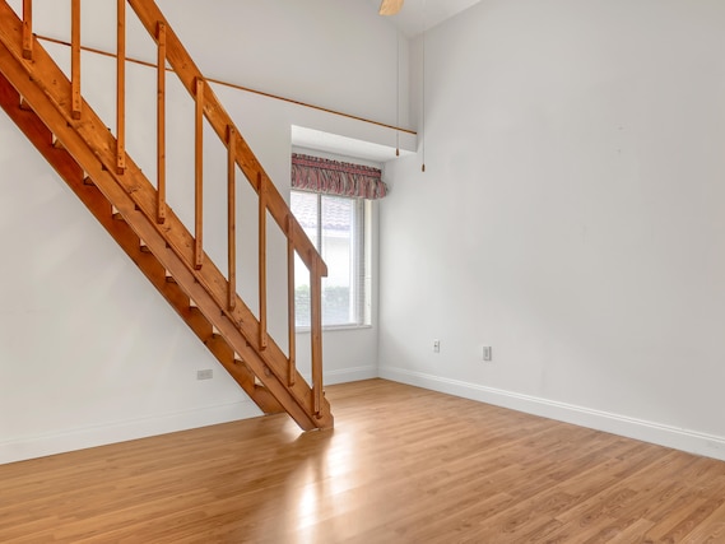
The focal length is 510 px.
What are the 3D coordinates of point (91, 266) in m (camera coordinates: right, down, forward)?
(-1.83, -0.03, 3.48)

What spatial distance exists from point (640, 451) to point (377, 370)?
2.97 metres

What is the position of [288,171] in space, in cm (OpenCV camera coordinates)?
(-64, -88, 449)

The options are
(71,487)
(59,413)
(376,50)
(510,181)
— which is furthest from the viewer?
(376,50)

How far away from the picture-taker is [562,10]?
13.4ft

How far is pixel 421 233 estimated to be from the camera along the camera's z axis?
5.32 meters

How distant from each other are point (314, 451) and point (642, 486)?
1918 millimetres

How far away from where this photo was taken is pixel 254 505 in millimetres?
2531

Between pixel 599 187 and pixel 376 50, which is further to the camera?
pixel 376 50

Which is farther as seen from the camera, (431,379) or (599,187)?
(431,379)

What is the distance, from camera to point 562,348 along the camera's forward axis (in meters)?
4.04

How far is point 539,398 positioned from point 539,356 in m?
0.34

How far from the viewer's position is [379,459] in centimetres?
319

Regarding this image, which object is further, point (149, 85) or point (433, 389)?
point (433, 389)

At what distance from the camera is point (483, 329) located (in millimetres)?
4657

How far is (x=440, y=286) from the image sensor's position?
5.09m

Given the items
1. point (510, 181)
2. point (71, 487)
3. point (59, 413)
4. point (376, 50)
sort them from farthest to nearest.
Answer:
point (376, 50) → point (510, 181) → point (59, 413) → point (71, 487)

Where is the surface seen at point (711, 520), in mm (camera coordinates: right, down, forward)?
(1641, 1168, 2406)

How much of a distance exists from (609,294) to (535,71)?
194 centimetres

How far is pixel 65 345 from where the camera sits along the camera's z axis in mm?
3369

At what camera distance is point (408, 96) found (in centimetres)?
551

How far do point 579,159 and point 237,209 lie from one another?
2.70 m

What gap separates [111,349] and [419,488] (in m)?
2.28
